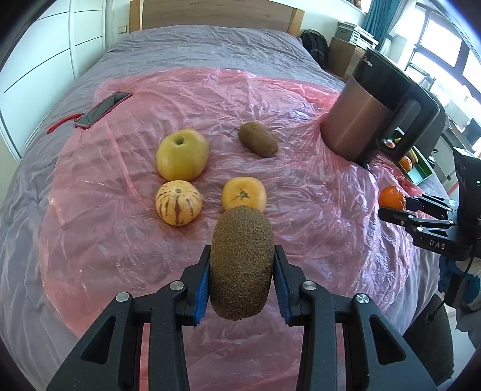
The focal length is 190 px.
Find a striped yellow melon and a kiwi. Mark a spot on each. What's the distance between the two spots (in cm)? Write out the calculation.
Striped yellow melon: at (177, 200), depth ≈ 18.2 cm
Kiwi: at (243, 239), depth ≈ 9.2 cm
Offset across the image ≈ 6.9 cm
Depth offset = 18.2 - 9.2 = 9.0 cm
Distance = √(offset across the image² + depth offset²) = √(6.9² + 9.0²) = 11.3 cm
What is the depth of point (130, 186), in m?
0.209
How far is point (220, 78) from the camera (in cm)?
37.4
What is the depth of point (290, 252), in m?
0.195
